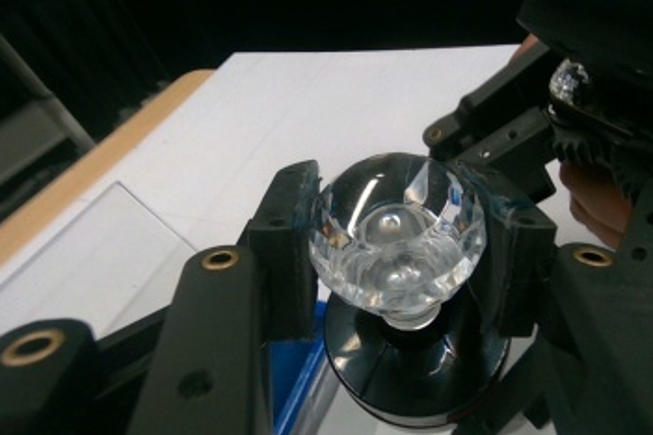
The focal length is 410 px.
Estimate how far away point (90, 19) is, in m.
1.73
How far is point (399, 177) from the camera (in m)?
0.09
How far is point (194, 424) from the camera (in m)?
0.05
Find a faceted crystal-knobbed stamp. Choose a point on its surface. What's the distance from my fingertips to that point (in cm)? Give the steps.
Where the fingertips would meet: at (384, 206), depth ≈ 10.8 cm
Faceted crystal-knobbed stamp: at (397, 238), depth ≈ 8.7 cm
Ahead = object depth − fingertip depth = 8.7 − 10.8 = -2.1 cm
Right of the fingertips ≈ 0.2 cm
Down from the fingertips ≈ 0.8 cm
Distance = √(ahead² + right² + down²) = √((-2.1)² + 0.2² + 0.8²) = 2.3 cm
